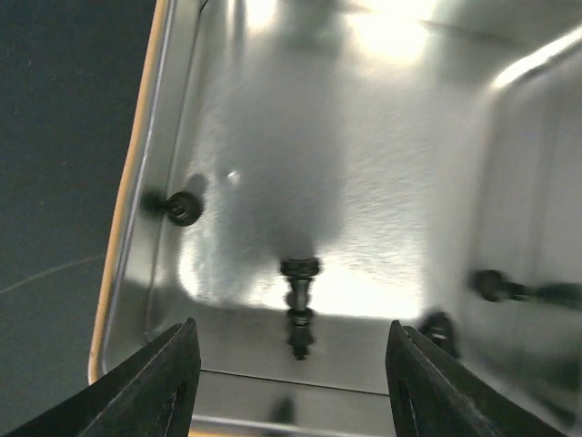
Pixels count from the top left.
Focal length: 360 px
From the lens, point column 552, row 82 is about 0.180 meters away.
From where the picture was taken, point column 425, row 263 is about 0.174 meters away.
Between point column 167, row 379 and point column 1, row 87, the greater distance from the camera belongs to point column 1, row 87.
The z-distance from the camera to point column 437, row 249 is 0.174 meters.
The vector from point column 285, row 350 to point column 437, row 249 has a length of 0.089 meters.
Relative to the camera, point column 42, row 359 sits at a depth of 0.161 meters.
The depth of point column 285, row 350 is 0.169 meters.
